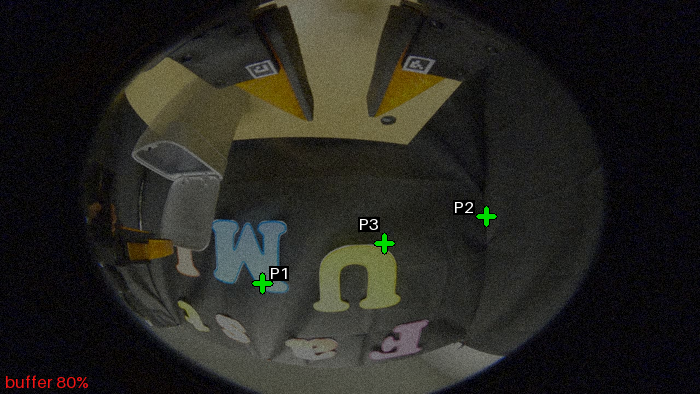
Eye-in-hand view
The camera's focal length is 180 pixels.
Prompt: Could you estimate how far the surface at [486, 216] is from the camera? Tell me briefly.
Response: It's about 0.720 m away.

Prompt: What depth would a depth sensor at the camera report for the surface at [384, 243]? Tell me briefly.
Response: That's 0.651 m.

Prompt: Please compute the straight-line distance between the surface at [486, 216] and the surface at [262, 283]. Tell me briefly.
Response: Just about 1.147 m.

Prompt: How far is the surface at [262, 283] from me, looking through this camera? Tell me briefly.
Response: Maybe 0.568 m.

